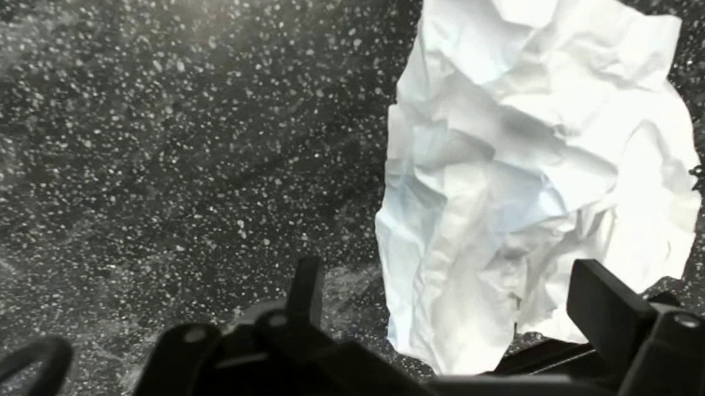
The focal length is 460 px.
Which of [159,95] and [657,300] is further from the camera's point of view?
[657,300]

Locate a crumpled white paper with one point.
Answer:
[535, 169]

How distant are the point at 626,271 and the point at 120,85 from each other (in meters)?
0.237

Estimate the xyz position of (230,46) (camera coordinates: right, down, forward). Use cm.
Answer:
(-5.2, -6.5, 20.0)

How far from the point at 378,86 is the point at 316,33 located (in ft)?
0.113

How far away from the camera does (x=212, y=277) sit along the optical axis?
267 mm

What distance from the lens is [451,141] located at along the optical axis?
187mm

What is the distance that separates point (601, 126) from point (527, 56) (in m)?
0.041

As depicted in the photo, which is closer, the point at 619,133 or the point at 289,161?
the point at 619,133

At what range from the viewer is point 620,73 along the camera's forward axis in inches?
6.26

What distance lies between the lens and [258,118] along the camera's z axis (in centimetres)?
21.6

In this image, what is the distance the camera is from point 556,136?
170mm

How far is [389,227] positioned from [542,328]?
8.7 cm

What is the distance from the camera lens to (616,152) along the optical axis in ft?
0.573

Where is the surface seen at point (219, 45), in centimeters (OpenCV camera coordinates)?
(-5.7, -6.5, 20.0)

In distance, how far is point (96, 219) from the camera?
249 mm

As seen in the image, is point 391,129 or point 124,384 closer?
point 391,129

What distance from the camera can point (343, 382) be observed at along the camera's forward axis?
85 mm
